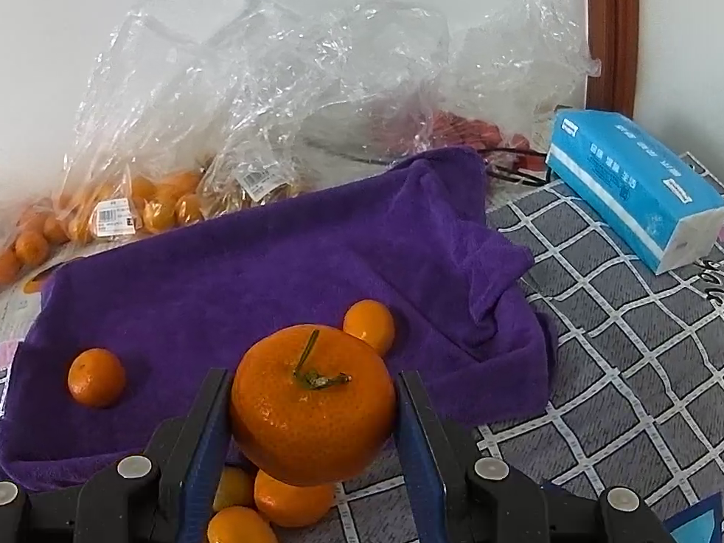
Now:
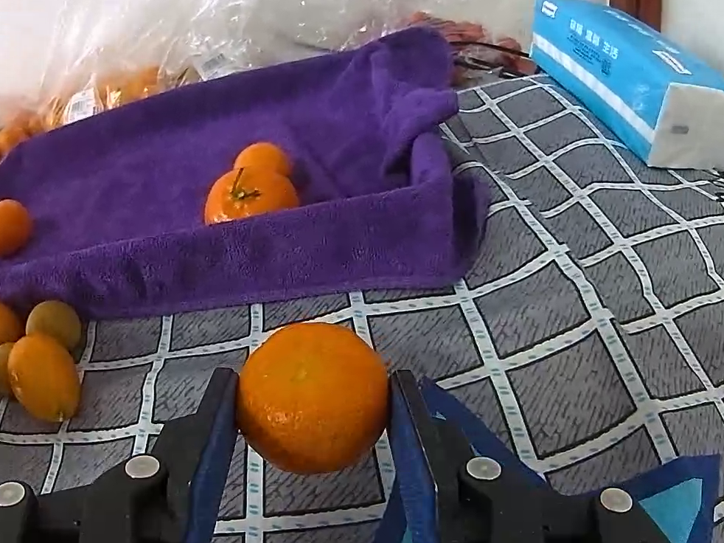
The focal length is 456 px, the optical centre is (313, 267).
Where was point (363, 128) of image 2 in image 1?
[430, 254]
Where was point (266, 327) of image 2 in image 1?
hidden
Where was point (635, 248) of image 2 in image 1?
[658, 358]
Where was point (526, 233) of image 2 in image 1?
[588, 361]
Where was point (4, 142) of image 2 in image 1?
[23, 248]
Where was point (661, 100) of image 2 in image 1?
[672, 230]
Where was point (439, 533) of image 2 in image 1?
on the gripper
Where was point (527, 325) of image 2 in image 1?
[601, 433]
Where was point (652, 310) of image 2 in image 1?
[671, 403]
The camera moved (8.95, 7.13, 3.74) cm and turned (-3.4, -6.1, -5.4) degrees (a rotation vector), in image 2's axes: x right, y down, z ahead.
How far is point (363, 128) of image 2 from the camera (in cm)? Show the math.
Same point in image 1: (430, 254)
Lens distortion: small
Corrected for the turn = (430, 254) rotated by (3.4, 6.1, 5.4) degrees = (486, 240)
Shift in x = 486 - 363 = 123 px
Pixels from centre = 486 - 313 = 173 px
Depth = (focal length * move right - pixels from centre * move ahead) / shift = (456 * 8.95 - 173 * 3.74) / 123 = (4081.2 - 647.02) / 123 = 3434.18 / 123 = 27.9 cm
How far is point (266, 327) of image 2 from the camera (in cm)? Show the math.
Same point in image 1: hidden, so can't triangulate
Depth ~ 18.1 cm
